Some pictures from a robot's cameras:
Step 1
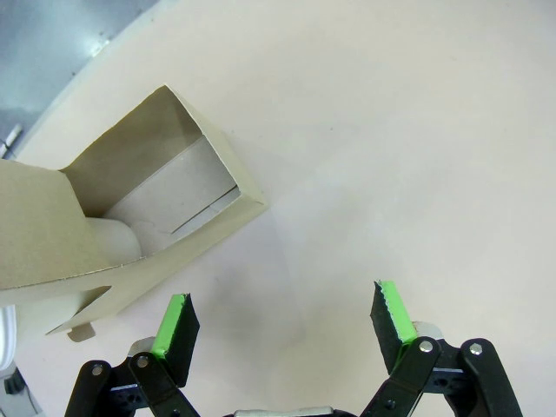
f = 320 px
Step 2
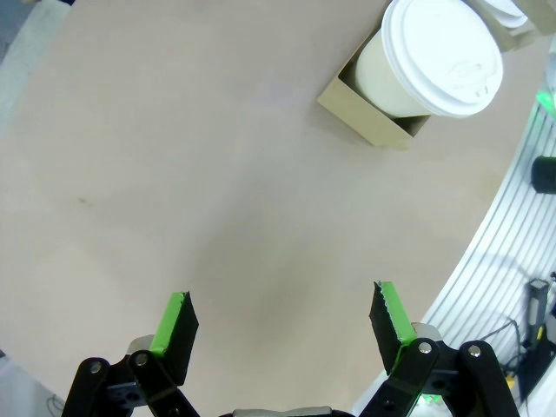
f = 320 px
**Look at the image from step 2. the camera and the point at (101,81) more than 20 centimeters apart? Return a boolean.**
true

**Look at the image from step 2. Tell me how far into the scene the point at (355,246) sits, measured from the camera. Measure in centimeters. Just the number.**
34.4

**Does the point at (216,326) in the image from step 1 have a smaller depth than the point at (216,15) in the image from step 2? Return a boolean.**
true

